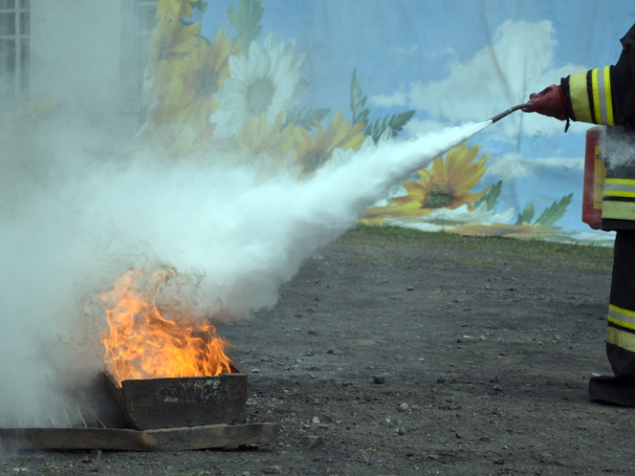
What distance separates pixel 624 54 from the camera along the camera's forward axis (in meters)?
2.75

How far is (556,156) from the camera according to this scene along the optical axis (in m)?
8.01

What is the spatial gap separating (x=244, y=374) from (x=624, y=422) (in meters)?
1.43

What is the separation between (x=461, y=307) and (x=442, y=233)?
3.32 meters

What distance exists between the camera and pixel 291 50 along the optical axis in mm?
9551

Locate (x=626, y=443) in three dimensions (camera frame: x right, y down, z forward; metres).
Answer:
(1.07, 0.71, 2.57)

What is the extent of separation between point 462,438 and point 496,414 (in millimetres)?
313

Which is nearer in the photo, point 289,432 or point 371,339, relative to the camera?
point 289,432

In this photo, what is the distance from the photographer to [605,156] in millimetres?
2975

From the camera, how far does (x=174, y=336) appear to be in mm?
2859

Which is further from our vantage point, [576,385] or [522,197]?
[522,197]

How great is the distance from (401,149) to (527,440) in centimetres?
136

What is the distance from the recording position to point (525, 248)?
7.20 m

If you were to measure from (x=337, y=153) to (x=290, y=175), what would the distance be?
5.43 metres

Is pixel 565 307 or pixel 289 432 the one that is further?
pixel 565 307

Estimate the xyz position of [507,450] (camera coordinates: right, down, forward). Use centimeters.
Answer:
(63, 71, 249)

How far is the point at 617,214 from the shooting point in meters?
2.84

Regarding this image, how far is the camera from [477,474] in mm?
2301

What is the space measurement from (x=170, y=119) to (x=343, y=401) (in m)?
7.86

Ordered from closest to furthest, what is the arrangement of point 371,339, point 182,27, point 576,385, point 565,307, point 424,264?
point 576,385, point 371,339, point 565,307, point 424,264, point 182,27

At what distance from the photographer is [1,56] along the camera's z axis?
11.9 meters

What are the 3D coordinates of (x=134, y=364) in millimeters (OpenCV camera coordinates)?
(-664, 460, 2791)

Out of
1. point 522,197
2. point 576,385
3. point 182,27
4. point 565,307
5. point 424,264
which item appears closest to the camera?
point 576,385
